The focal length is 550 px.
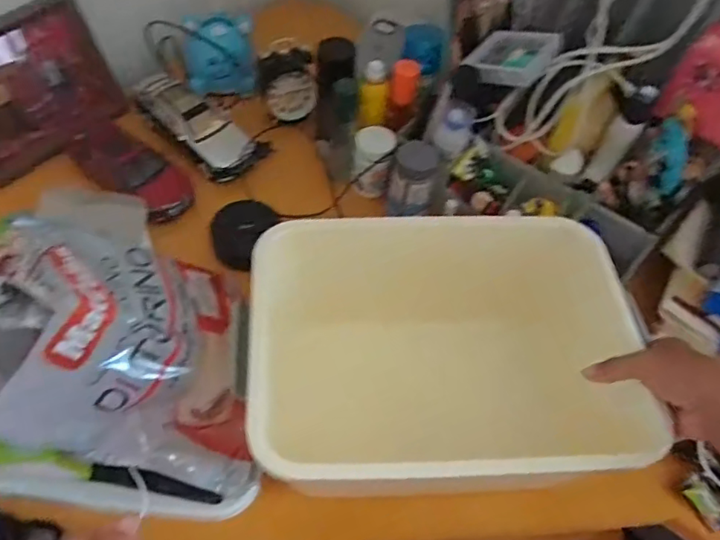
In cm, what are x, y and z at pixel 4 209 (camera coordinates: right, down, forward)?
(-46.9, -8.0, 70.4)

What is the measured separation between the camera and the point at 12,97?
68.7cm

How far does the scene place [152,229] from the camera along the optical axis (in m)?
0.679

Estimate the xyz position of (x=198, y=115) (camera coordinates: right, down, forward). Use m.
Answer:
(-0.223, -0.212, 0.748)

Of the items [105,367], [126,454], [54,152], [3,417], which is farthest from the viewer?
[54,152]

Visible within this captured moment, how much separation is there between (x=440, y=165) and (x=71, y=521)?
1.854ft

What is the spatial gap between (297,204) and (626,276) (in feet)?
1.372

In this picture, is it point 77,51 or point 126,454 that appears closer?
point 126,454

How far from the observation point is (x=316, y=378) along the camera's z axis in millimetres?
619

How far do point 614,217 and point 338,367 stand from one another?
365mm

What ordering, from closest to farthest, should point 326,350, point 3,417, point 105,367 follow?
1. point 3,417
2. point 105,367
3. point 326,350

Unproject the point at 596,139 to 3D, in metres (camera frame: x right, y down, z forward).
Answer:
(0.279, -0.154, 0.668)

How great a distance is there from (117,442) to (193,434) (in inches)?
2.65

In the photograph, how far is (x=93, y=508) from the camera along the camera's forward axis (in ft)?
1.649

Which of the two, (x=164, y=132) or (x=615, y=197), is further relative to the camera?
(x=164, y=132)

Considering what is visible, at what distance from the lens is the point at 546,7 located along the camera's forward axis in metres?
0.728

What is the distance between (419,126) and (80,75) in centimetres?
46.5

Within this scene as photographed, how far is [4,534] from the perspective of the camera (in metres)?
0.481

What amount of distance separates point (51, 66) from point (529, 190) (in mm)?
641

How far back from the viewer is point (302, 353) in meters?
0.607

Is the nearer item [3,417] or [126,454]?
[3,417]

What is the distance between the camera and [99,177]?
0.785 m

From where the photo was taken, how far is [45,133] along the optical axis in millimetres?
727
